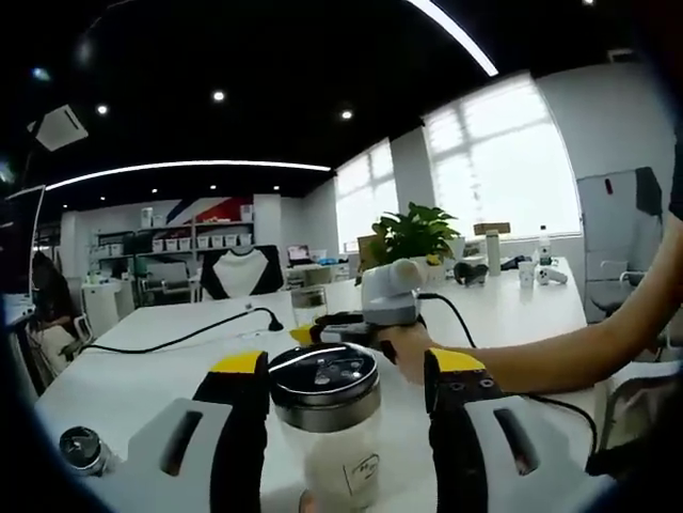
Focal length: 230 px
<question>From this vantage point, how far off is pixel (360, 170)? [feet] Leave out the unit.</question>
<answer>12.8</answer>
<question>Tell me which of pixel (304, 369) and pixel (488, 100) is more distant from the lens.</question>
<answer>pixel (488, 100)</answer>
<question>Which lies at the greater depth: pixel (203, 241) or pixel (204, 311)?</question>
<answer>pixel (203, 241)</answer>
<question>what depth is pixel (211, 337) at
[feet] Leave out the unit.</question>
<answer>1.4</answer>
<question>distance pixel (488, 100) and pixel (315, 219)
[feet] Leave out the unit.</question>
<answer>14.8</answer>
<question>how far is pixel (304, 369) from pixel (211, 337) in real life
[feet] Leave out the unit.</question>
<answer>1.6</answer>
